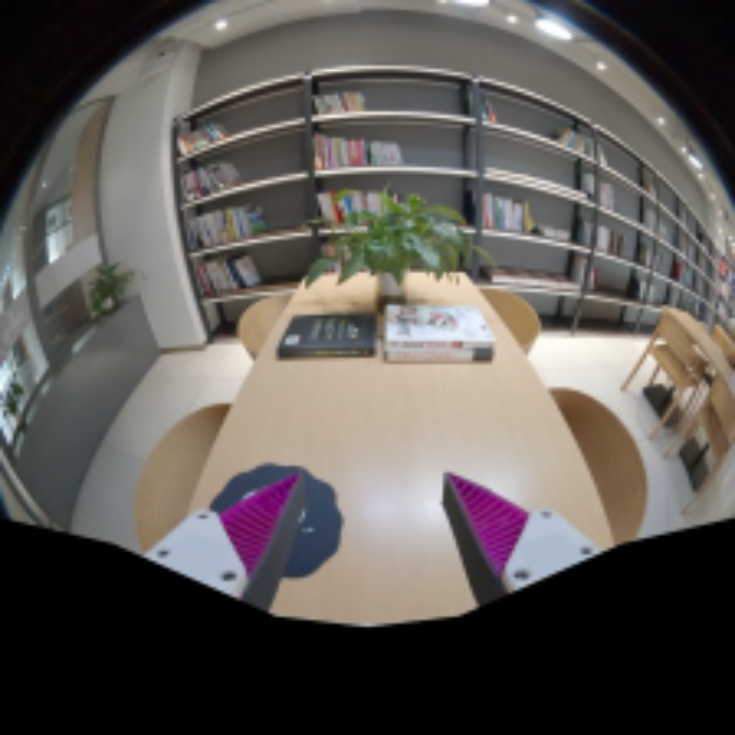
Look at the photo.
Pixel (483, 205) closer than 3.7 m to the lens? True or false?
true
Pixel (300, 526) closer than 0.15 m to the lens? True or false?
false
Pixel (218, 362) closer than 5 m to the lens? True or false?
true
Pixel (359, 438) closer than 1.1 m to the lens? True or false?
true
Pixel (569, 549) closer than 0.04 m to the lens? True or false?
false
Pixel (175, 264) closer than 3.3 m to the lens? True or false?
true
Give me the depth of pixel (296, 191). Reply in plain English.
1.87 m from the camera.
